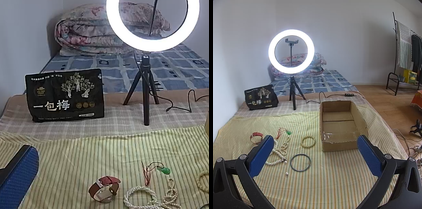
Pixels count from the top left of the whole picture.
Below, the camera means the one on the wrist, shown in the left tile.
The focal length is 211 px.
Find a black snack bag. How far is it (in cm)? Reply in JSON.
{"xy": [65, 95], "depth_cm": 61.0}
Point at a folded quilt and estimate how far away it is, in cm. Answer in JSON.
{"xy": [89, 32], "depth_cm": 127.2}
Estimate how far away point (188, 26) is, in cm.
56.0
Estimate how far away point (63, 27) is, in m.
1.221
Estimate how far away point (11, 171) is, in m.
0.082
